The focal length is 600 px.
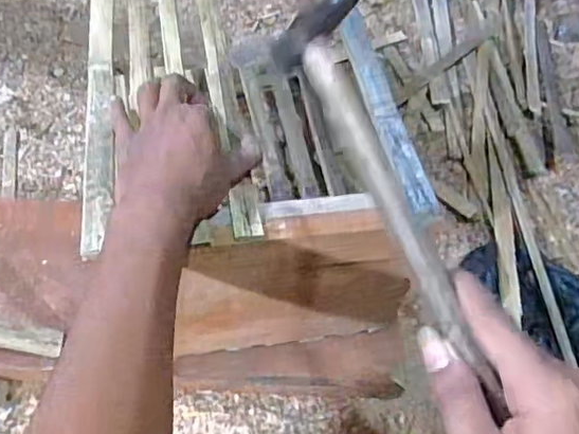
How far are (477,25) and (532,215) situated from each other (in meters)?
0.380

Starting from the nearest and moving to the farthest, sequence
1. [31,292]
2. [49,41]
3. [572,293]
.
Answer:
[31,292] → [572,293] → [49,41]

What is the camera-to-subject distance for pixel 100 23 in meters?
0.559

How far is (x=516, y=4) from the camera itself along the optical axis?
1.113m

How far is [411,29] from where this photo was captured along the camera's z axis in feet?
3.305

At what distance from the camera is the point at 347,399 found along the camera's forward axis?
621mm

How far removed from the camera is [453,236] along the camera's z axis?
2.506ft

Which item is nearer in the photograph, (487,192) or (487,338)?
(487,338)

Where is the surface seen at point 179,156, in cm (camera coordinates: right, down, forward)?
(-7.5, -4.1, 40.4)

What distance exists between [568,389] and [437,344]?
2.37 inches

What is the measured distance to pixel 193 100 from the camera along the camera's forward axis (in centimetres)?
48.2

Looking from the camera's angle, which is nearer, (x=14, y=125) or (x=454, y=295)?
(x=454, y=295)

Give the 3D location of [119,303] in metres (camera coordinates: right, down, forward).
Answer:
(-0.093, 0.047, 0.325)

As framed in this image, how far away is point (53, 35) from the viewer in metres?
0.923

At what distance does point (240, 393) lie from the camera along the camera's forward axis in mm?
617

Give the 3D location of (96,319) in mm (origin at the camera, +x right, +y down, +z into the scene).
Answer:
(-103, 54, 318)

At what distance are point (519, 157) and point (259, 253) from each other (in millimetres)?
527

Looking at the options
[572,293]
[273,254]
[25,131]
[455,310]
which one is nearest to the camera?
[455,310]

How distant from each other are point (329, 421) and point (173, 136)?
1.135 ft

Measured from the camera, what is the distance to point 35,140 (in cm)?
79.3

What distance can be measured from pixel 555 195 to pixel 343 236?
482 mm

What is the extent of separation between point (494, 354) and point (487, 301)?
1.03 inches

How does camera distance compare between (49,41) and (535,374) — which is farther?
(49,41)
